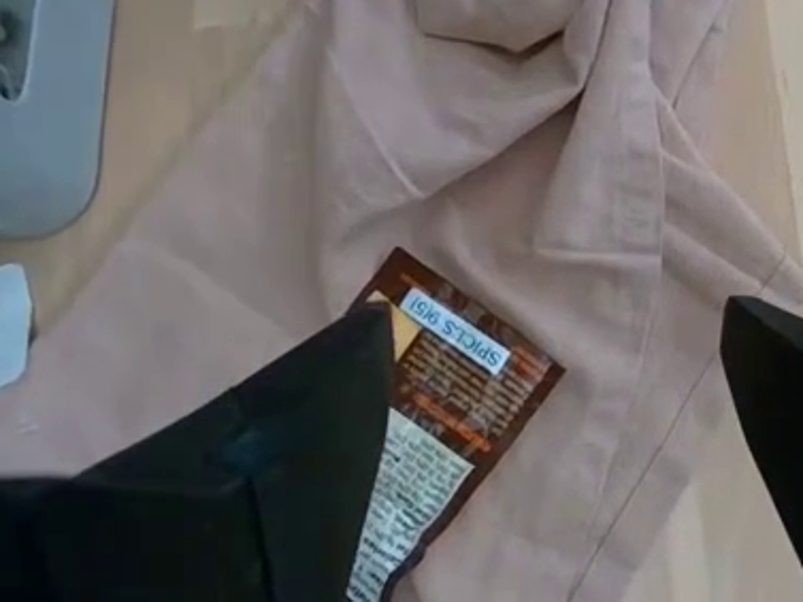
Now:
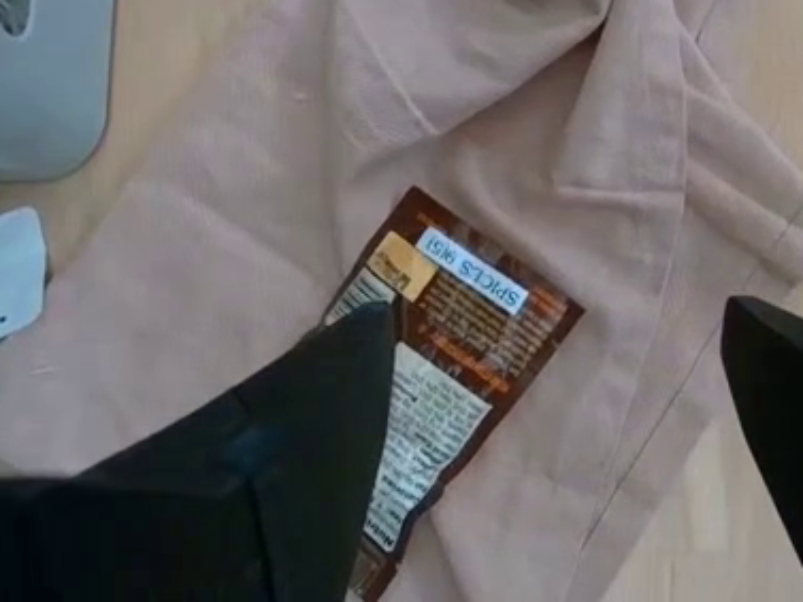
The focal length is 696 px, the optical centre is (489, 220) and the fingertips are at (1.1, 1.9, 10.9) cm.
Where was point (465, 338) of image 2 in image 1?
[447, 397]
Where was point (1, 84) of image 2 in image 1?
out of view
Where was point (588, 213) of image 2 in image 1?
[569, 274]
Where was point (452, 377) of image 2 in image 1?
[434, 437]
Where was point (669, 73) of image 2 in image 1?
[647, 138]
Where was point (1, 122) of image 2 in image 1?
out of view
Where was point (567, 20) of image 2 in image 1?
[548, 88]
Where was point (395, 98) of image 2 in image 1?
[380, 162]
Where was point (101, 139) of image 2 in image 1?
[90, 199]
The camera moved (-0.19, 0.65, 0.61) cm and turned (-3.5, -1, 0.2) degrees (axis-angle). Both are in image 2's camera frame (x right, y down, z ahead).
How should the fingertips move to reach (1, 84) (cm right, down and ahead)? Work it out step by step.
Match in image 1: out of view, so can't triangulate
Estimated depth ≈ 21.0 cm
Right of the camera ≈ -14.9 cm
Down from the camera ≈ -4.2 cm
From the fingertips = (right, down, depth) - fingertips = (-14.9, -4.2, 21.0) - (1.1, 1.9, 10.9) = (-16.0, -6.1, 10.1) cm
Would closing now pinch that exact spot? no
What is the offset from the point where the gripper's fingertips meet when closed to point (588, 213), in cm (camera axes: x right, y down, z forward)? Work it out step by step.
Match in image 1: (569, 274)
Lens distortion: small
Without the rotation = (569, 274) rotated by (3.5, 1, -0.2) degrees = (581, 231)
Shift in y = 231 - 213 = 18 px
Pixels from centre = 231 - 220 = 11 px
Depth = (focal length · move down - pixels from centre · move ahead) / shift = (696 · 0.65 - 11 · 0.61) / 18 = (452.4 - 6.71) / 18 = 445.69 / 18 = 24.8 cm
Right of the camera = (x - centre x) · depth / focal length = (588 - 489) · 24.8 / 696 = 3.5 cm
Down from the camera = (y - centre y) · depth / focal length = (213 - 220) · 24.8 / 696 = -0.2 cm
From the fingertips = (right, down, depth) - fingertips = (3.5, -0.2, 24.8) - (1.1, 1.9, 10.9) = (2.4, -2.1, 13.9) cm
Would closing now pinch that exact spot? no
